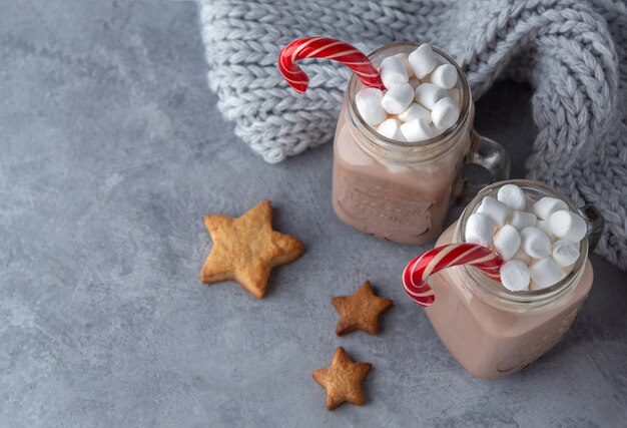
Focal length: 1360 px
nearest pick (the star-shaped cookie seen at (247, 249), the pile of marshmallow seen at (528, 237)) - the pile of marshmallow
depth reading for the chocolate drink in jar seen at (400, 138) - 79.4 cm
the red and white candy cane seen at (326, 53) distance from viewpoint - 78.2 cm
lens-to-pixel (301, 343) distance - 90.0 cm
